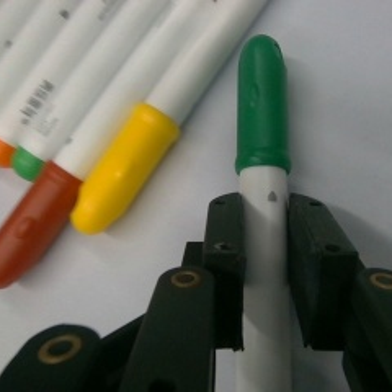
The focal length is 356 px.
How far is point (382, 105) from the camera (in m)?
0.12
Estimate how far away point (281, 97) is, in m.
0.10
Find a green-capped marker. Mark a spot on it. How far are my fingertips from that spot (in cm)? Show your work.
Where the fingertips would meet: at (256, 216), depth ≈ 11.2 cm
Green-capped marker: at (262, 123), depth ≈ 9.3 cm
Forward = object depth - fingertip depth = 9.3 - 11.2 = -1.9 cm
Right of the fingertips ≈ 0.0 cm
Down from the fingertips ≈ -2.6 cm
Straight-line distance = √(forward² + right² + down²) = √((-1.9)² + 0.0² + (-2.6)²) = 3.2 cm
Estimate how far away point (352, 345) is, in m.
0.07
